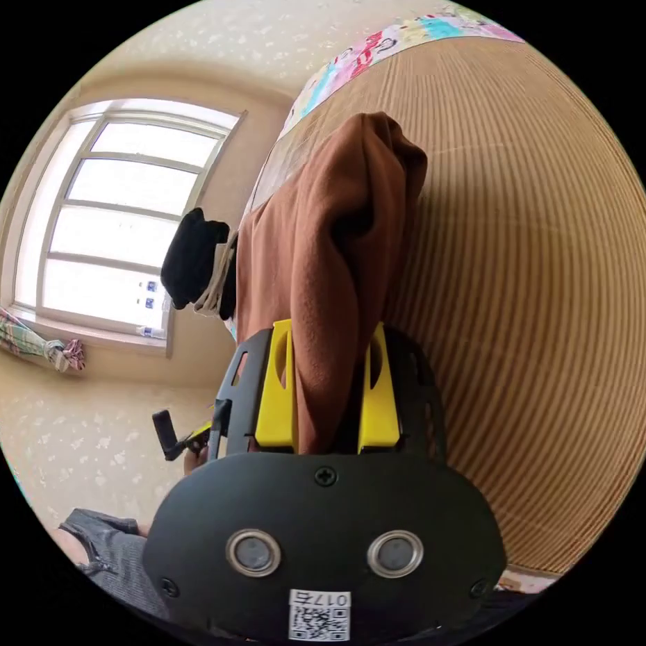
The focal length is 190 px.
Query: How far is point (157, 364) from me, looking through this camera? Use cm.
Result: 109.7 centimetres.
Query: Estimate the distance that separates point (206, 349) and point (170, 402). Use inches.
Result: 18.8 inches.
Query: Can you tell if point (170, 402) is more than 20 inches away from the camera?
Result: Yes.
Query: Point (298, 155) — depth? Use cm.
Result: 40.2 centimetres.
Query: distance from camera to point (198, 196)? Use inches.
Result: 38.5 inches.
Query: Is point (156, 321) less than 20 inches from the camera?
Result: No.
